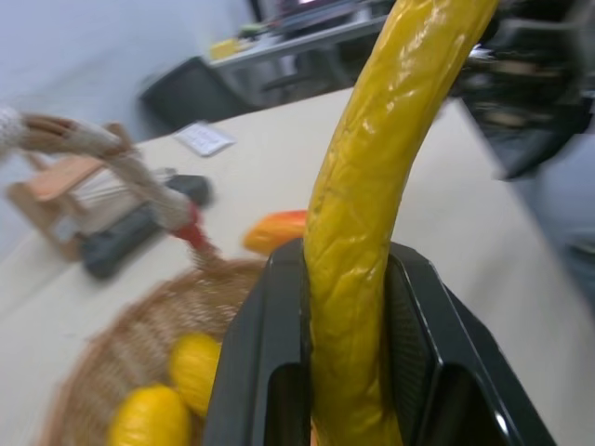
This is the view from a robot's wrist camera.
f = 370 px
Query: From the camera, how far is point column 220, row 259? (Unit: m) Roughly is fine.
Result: 0.28 metres
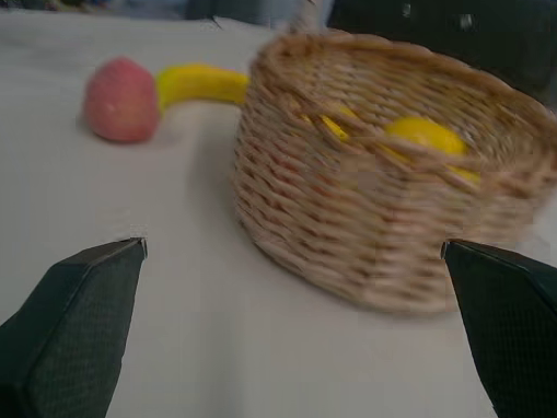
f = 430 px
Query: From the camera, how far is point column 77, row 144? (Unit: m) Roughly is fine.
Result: 0.35 metres
